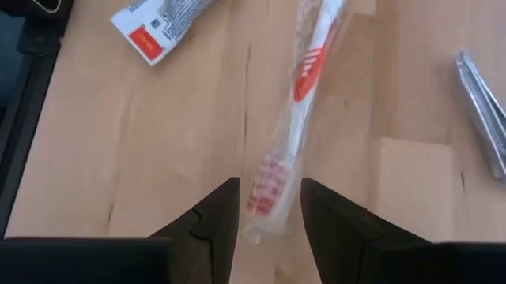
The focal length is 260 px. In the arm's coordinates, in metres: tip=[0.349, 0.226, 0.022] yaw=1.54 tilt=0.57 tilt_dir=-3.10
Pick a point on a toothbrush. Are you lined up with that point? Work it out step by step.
Toothbrush: pixel (292, 118)
Spot straight below the gripper: (274, 188)
Error right in the image: about 0.011 m
Error up in the image: about 0.038 m
Image right, in the arm's axes = (cos(yaw), sin(yaw)) = (cos(1.54), sin(1.54)) = (0.031, 1.000)
Image up, in the arm's axes = (-sin(yaw), cos(yaw)) = (-1.000, 0.031)
Move = error right * image right + error up * image up = 0.011 * (0.031, 1.000) + 0.038 * (-1.000, 0.031) = (-0.038, 0.012) m
New position = tip + move = (0.349, 0.226) + (-0.038, 0.012) = (0.311, 0.238) m
Length of the move = sqrt((-0.038)^2 + 0.012^2) = 0.040 m
Lined up (within 0.02 m)? 0.040 >= 0.02, so no
